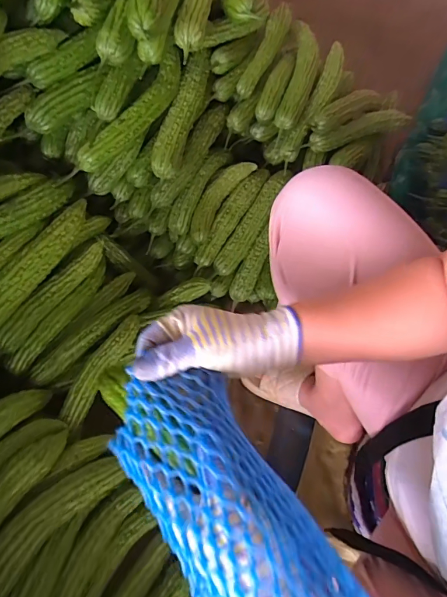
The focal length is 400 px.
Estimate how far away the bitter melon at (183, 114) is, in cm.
69.2
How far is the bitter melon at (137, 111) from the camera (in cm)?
65.5
